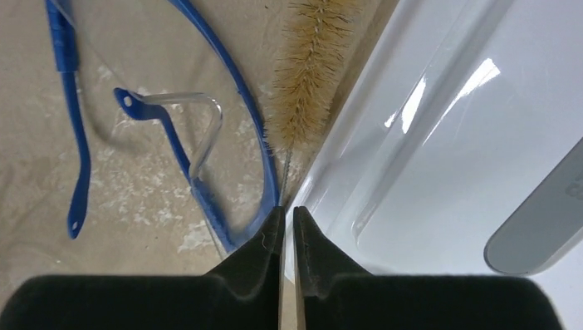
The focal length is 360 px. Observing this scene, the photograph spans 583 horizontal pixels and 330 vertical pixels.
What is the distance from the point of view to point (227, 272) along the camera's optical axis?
8.0 cm

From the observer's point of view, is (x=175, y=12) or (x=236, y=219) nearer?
(x=175, y=12)

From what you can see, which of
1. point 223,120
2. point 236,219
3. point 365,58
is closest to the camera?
point 365,58

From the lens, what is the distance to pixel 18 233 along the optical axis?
20.7cm

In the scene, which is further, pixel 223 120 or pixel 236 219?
pixel 236 219

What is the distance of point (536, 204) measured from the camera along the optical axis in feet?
0.524

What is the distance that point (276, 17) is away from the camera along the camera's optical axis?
14.7 centimetres

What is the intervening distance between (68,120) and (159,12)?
71 mm

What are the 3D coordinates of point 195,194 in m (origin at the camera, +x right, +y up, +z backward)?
(-0.050, -0.015, -0.187)

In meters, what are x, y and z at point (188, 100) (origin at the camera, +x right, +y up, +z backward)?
(-0.047, 0.029, -0.166)

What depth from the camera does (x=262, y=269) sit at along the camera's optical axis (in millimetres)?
82

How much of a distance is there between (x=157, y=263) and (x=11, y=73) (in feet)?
0.395

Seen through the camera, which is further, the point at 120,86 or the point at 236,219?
the point at 236,219

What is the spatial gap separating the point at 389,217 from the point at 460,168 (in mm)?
38

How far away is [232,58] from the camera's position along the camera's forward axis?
0.156 m

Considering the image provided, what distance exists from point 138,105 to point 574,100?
181mm

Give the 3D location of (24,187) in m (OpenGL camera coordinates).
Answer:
(-0.144, -0.012, -0.193)

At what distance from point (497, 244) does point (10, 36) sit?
24.1 cm

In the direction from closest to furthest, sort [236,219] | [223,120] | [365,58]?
[365,58], [223,120], [236,219]

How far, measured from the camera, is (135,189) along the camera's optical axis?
188 millimetres

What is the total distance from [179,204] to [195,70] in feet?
0.235

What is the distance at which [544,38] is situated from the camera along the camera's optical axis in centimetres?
13.1

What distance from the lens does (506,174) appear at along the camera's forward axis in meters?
0.155
